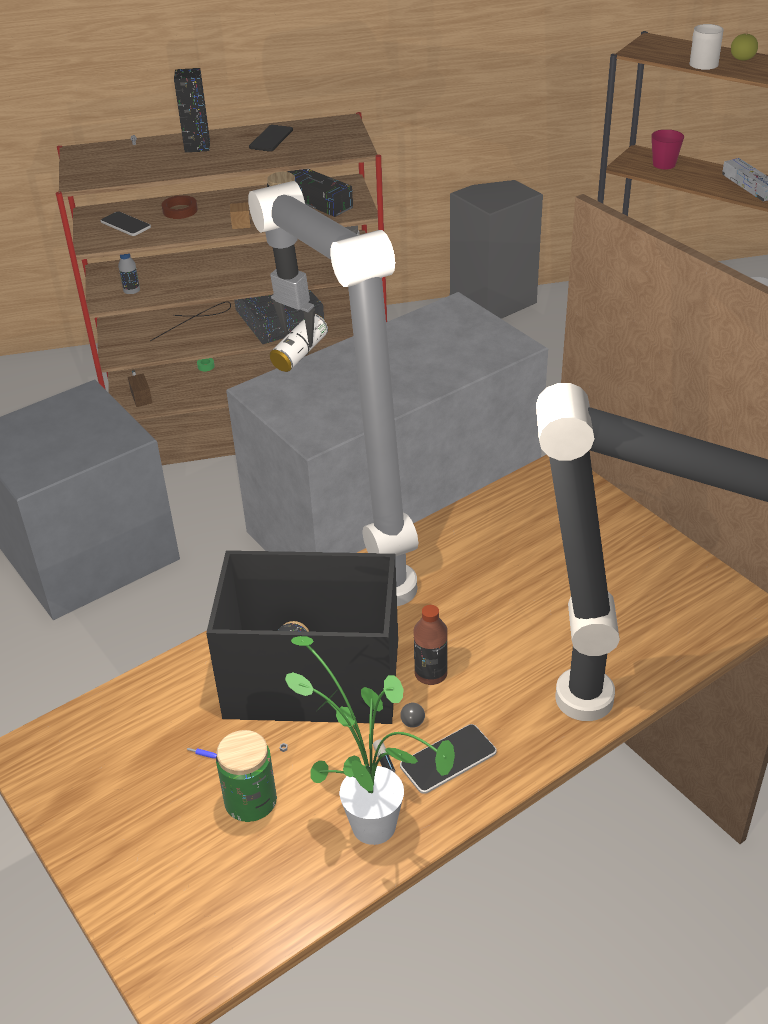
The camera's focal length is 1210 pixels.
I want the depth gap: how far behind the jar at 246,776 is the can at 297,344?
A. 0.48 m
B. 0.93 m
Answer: A
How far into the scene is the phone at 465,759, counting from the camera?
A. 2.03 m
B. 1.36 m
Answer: A
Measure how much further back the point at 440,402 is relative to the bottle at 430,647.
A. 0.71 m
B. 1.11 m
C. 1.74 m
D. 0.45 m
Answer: B
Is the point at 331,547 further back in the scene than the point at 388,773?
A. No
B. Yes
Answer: B
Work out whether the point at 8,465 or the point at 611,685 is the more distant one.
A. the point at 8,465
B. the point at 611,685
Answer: A
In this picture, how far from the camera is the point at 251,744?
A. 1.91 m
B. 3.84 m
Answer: A
